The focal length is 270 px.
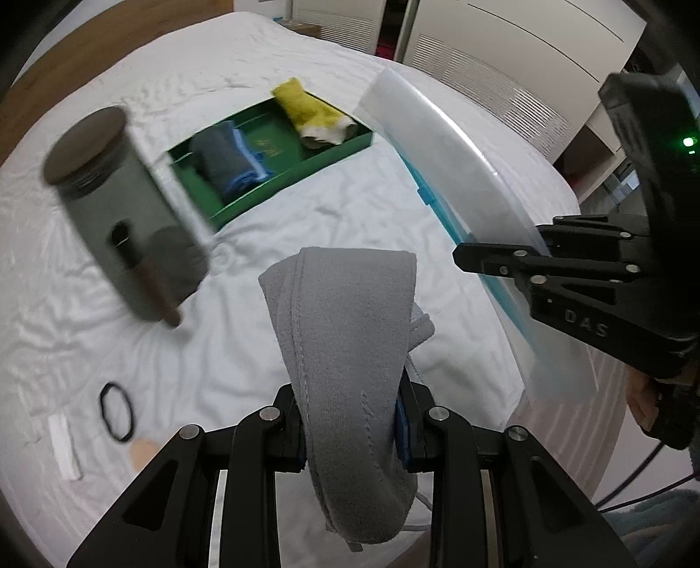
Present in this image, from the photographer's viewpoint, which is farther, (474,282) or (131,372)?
(474,282)

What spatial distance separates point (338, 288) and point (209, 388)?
227 millimetres

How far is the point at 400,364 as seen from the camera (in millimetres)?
91

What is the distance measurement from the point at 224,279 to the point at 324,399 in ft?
0.835

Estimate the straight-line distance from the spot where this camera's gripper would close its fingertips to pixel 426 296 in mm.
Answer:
203

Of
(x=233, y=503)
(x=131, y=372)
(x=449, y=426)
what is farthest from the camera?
(x=131, y=372)

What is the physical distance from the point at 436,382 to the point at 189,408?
0.269m

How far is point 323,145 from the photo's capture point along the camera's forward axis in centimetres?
37.8

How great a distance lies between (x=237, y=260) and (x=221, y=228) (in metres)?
0.057

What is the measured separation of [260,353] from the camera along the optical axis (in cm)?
26.3

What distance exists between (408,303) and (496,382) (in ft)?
0.864

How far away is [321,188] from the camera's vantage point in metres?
0.347

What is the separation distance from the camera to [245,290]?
0.286 metres

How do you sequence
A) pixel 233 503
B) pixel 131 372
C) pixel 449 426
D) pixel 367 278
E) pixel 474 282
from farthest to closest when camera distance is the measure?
1. pixel 474 282
2. pixel 131 372
3. pixel 367 278
4. pixel 449 426
5. pixel 233 503

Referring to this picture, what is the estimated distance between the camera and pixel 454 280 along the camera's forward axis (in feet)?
1.060

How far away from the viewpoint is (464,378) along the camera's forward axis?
28.0 centimetres

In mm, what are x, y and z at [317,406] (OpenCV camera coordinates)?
(-10, 35, 79)

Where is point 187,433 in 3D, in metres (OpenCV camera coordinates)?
(-0.049, 0.041, 0.063)

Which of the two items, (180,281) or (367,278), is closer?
(367,278)

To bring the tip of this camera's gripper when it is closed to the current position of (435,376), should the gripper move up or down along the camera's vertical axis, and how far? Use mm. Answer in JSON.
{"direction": "down", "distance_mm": 54}

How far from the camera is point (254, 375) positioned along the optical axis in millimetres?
253

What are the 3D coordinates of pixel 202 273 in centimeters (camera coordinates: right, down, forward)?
(-17.2, -2.6, 28.4)

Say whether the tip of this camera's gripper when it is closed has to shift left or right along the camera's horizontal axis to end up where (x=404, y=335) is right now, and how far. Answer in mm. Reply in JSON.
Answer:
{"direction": "right", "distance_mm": 20}

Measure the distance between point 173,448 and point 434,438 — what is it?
77mm

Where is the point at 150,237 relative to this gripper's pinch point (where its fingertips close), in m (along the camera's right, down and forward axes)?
(-0.171, -0.085, 0.053)

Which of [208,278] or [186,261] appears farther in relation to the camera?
[208,278]

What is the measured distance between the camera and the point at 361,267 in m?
0.101
